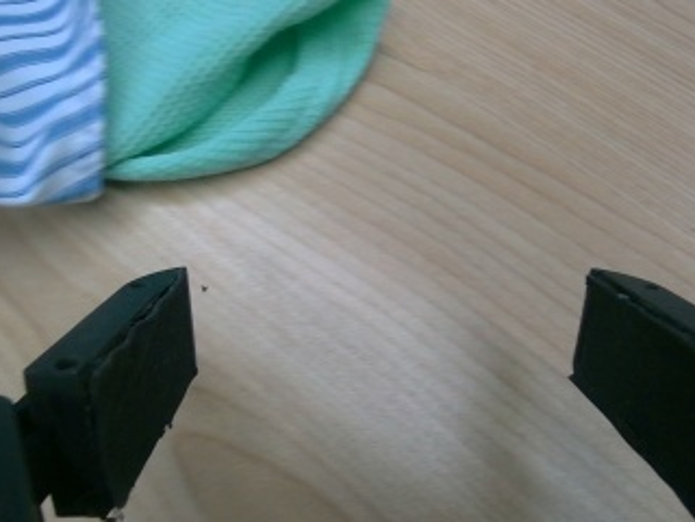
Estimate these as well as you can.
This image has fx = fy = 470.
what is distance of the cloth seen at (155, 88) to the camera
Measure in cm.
13.5 cm

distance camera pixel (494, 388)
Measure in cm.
11.8 cm

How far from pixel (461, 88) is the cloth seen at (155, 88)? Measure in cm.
9.6 cm

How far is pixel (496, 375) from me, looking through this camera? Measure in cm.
12.0 cm

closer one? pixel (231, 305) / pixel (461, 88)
Pixel (231, 305)

